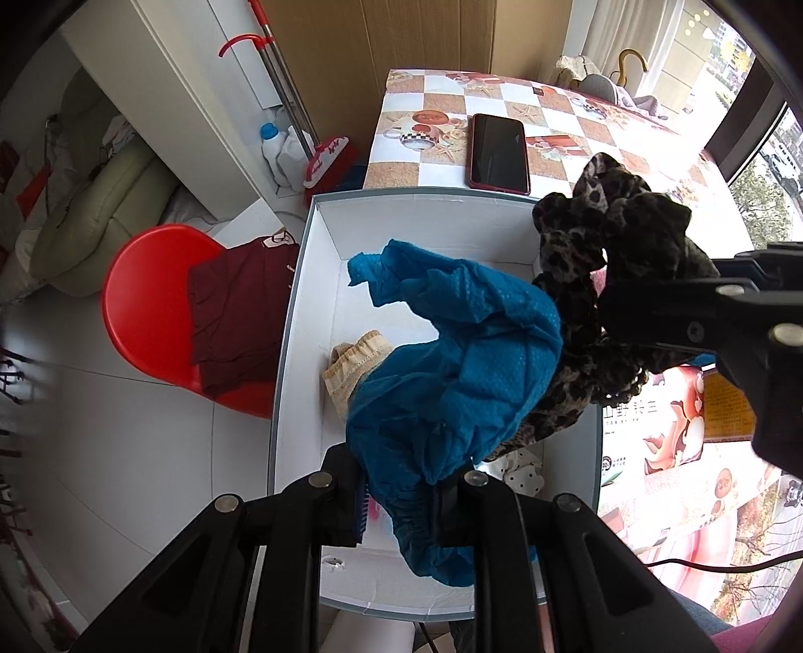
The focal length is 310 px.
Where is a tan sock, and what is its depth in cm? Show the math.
Pixel: (352, 362)
Opposite edges: (330, 397), (375, 330)
Size in the image = sqrt((375 - 330)^2 + (397 - 330)^2) = 81 px
Physical size: about 6.5 cm
Depth = focal length * physical size / size in the image = 310 * 6.5 / 81 = 24.9 cm
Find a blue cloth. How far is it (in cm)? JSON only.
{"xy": [452, 362], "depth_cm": 7.1}
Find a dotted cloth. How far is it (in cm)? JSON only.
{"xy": [525, 470], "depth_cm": 20.5}
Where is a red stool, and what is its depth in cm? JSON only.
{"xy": [146, 312], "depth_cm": 44.3}
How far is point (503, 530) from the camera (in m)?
0.055
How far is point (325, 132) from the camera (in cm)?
76.1
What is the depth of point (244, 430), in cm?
83.2
